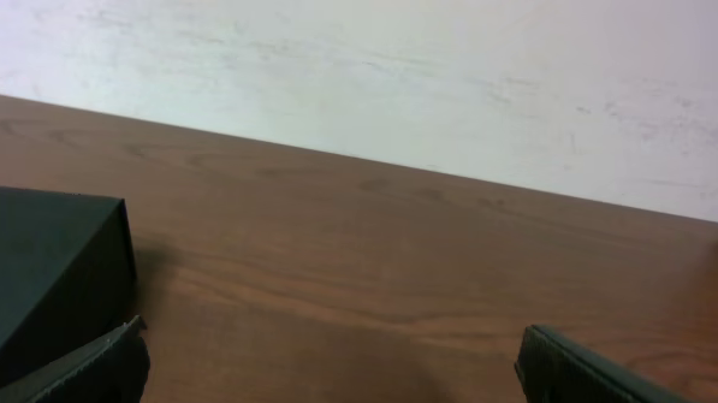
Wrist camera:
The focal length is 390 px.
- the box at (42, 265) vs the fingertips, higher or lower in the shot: higher
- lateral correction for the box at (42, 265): left
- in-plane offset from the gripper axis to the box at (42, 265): left: 6.6in / down: 1.9in
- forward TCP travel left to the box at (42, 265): 4.7in
